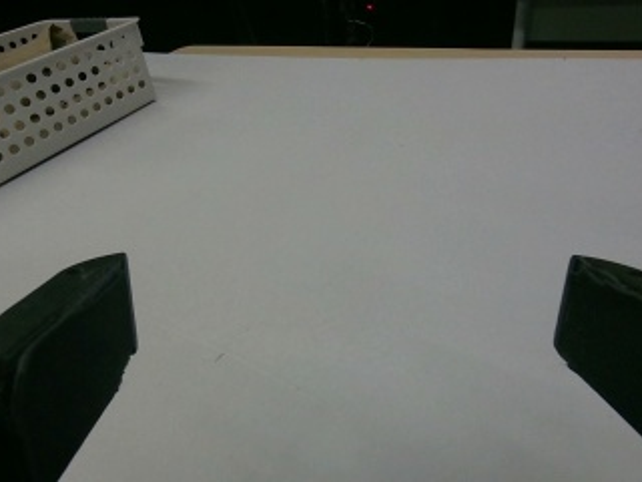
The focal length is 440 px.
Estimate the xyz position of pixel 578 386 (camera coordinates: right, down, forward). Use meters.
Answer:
(0.096, 0.054, 0.165)

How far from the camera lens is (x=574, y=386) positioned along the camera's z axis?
16.6 centimetres

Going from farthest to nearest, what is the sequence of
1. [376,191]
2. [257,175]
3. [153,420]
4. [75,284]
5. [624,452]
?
[257,175] > [376,191] > [153,420] > [624,452] > [75,284]

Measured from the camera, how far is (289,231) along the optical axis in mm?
262

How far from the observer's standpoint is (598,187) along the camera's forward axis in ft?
0.83

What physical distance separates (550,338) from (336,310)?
0.09m

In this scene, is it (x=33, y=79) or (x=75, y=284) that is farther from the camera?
(x=33, y=79)

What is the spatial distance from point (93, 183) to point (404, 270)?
0.876ft

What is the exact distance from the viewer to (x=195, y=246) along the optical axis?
10.45 inches

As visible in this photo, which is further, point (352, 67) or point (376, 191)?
point (352, 67)

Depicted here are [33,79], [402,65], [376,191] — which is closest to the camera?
[376,191]

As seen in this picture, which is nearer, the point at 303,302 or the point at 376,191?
the point at 303,302

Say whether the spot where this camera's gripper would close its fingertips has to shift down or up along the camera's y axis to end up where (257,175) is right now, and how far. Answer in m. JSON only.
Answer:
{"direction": "up", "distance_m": 0.054}

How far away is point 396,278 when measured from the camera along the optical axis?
221 mm

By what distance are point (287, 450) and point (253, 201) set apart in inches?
6.75

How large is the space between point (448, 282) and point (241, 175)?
0.18 m

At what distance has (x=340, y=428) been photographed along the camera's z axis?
0.544ft

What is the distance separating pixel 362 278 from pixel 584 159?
0.547ft

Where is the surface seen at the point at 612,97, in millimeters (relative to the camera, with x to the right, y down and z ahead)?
(216, -107, 330)

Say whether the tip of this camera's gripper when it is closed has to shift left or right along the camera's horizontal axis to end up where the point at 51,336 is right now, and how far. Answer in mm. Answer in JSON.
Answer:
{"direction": "left", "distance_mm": 43}

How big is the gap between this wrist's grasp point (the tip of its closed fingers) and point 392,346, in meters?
0.09

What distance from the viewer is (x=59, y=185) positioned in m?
0.36

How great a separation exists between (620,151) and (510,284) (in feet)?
0.46

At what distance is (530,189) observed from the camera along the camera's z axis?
10.26 inches

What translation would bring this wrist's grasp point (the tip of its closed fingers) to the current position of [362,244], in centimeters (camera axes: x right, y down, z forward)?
(1.8, -0.5, 13.2)

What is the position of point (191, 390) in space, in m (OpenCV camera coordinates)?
(-0.056, 0.065, 0.187)

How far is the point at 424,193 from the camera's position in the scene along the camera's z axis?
272 millimetres
